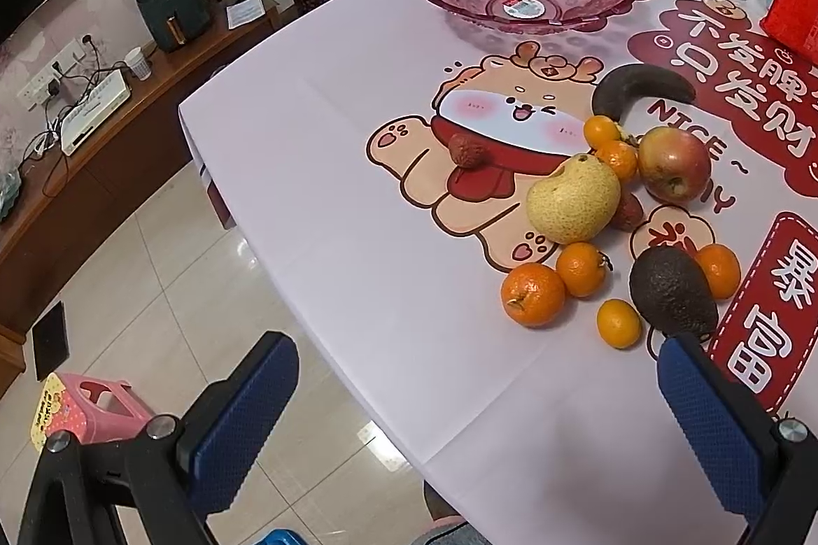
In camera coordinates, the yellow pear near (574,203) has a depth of 29.5 centimeters.
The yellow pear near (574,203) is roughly 7.2 centimeters across.
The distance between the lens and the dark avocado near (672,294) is 27.0 centimeters.
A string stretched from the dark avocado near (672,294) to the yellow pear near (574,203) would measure 9.4 centimeters.
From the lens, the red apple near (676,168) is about 31.7 centimeters away.
